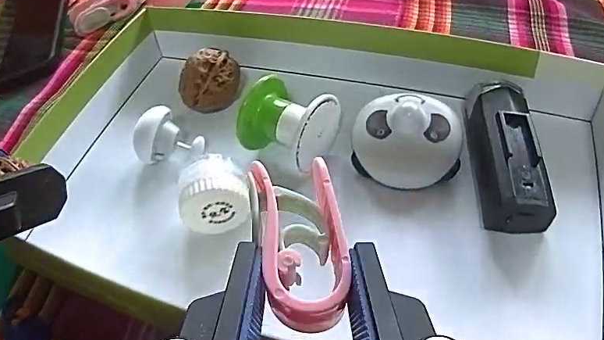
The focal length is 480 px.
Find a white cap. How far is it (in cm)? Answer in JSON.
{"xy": [214, 200], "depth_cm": 16.9}
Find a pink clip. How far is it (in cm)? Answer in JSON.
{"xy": [279, 260], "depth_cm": 11.3}
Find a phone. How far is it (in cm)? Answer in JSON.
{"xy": [19, 44], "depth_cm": 28.9}
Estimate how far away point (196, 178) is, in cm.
16.9
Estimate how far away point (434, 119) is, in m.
0.185
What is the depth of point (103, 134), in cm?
22.7
